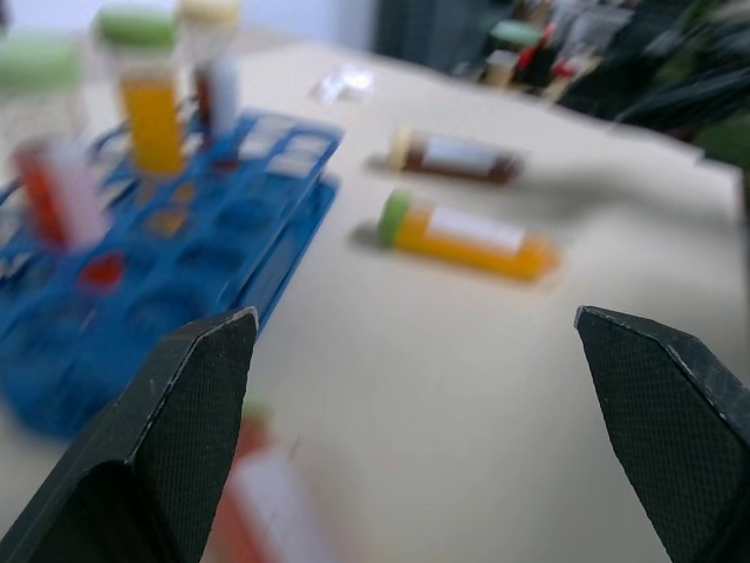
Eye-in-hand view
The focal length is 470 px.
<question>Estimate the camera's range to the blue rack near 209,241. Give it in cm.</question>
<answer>20.8 centimeters</answer>
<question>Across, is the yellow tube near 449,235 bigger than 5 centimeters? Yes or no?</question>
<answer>no</answer>
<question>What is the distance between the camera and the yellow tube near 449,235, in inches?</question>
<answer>10.9 inches</answer>
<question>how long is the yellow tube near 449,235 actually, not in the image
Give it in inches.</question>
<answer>4.3 inches</answer>
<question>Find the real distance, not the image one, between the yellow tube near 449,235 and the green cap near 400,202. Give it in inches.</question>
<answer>1.4 inches</answer>
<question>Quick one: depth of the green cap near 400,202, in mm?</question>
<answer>283 millimeters</answer>
